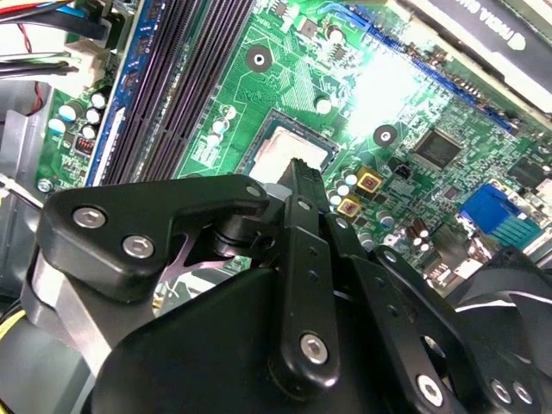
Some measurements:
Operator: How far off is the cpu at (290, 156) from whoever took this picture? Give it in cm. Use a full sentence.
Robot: The distance from the camera to the cpu at (290, 156) is 18.0 cm.
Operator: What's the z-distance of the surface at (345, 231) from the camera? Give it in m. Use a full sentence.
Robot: In this image, the depth of the surface at (345, 231) is roughly 0.124 m.
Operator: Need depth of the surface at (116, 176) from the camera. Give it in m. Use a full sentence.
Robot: From the lens, the surface at (116, 176) is about 0.184 m away.
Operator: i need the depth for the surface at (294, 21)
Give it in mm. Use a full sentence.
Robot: From the viewpoint of this photo, the surface at (294, 21) is 151 mm away.
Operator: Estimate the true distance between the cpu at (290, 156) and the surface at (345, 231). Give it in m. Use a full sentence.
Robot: The actual distance between the cpu at (290, 156) and the surface at (345, 231) is close to 0.068 m.
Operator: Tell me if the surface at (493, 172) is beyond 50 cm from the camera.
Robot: No.
